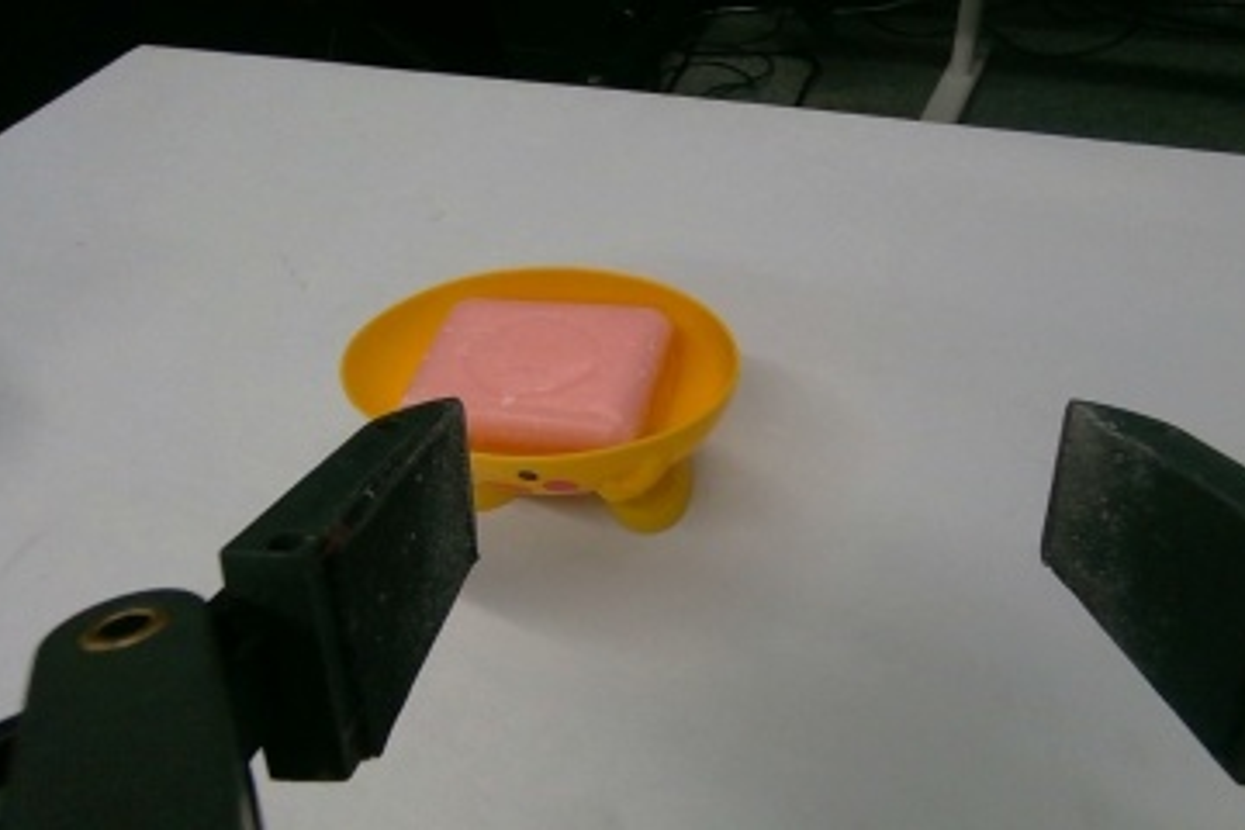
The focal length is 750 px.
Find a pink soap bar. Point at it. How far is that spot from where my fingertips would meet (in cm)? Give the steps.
Where the fingertips would meet: pixel (756, 458), depth ≈ 11.2 cm
Pink soap bar: pixel (548, 368), depth ≈ 22.2 cm
Ahead = object depth − fingertip depth = 22.2 − 11.2 = 11.0 cm
Right of the fingertips ≈ -5.3 cm
Down from the fingertips ≈ -2.0 cm
Straight-line distance = √(ahead² + right² + down²) = √(11.0² + (-5.3)² + (-2.0)²) = 12.4 cm
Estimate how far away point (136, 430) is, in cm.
30.9
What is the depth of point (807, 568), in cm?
23.3
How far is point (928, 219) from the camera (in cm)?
32.3
